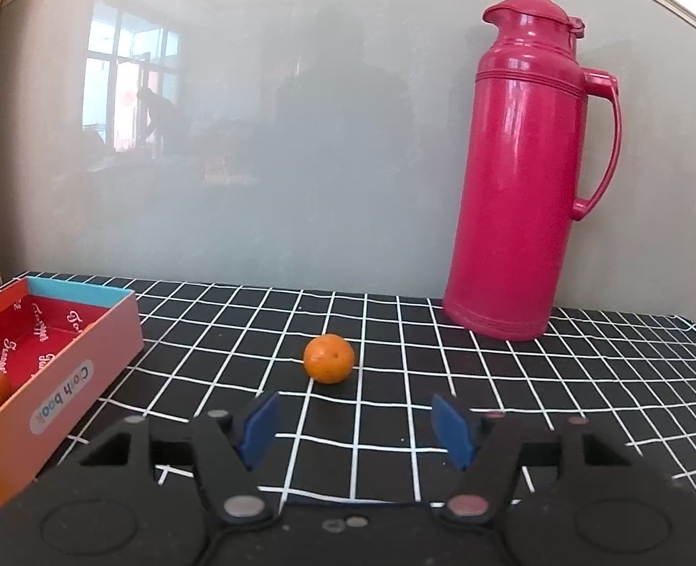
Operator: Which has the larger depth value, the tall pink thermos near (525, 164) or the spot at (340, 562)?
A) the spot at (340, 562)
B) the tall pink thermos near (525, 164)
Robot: B) the tall pink thermos near (525, 164)
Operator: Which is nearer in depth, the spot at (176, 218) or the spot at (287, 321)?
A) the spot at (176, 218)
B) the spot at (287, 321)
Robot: B) the spot at (287, 321)
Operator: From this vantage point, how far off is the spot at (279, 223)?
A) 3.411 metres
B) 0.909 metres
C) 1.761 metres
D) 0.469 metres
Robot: D) 0.469 metres
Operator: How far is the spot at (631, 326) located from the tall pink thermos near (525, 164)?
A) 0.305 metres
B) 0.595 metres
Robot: A) 0.305 metres
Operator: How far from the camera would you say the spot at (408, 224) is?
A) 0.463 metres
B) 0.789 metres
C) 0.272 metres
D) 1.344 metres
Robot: A) 0.463 metres
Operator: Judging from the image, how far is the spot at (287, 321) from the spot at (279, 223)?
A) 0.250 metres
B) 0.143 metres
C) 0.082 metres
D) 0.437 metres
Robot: B) 0.143 metres
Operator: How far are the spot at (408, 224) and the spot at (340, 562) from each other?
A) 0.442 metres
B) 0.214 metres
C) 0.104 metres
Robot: A) 0.442 metres
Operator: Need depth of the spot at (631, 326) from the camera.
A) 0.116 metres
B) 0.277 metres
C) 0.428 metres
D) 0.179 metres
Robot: C) 0.428 metres
